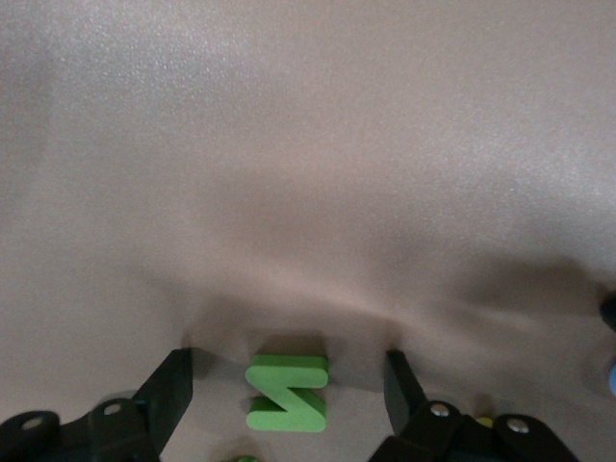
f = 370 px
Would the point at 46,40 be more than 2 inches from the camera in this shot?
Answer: Yes
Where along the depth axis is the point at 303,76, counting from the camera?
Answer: I'd say 12.4 centimetres.
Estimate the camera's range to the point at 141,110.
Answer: The camera is 12.7 centimetres from the point at 141,110.
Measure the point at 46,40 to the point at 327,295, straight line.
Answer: 12.9 centimetres or so.
